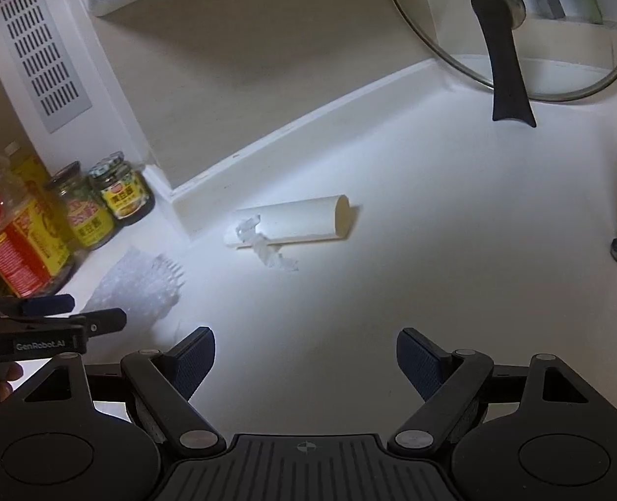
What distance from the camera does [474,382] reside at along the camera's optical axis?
76 millimetres

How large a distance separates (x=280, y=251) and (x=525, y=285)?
0.676ft

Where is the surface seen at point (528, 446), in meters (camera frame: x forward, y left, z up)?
(0.050, -0.039, -0.035)

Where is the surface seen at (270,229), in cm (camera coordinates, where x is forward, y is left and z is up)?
(32.1, 3.3, 1.9)

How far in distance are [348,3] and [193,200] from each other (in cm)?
32.2

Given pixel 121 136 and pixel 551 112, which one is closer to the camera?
pixel 551 112

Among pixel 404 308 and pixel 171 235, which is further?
pixel 171 235

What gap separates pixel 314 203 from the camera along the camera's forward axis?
314mm

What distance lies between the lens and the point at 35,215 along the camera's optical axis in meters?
0.400

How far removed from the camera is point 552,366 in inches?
2.97

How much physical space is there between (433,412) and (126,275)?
403mm

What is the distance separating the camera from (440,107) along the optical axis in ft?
1.586

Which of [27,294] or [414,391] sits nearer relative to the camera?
[414,391]

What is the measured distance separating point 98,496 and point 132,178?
1.733 ft

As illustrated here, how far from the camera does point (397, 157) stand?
40.4cm

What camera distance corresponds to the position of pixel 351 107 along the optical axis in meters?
0.451

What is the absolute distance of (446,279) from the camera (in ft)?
0.796
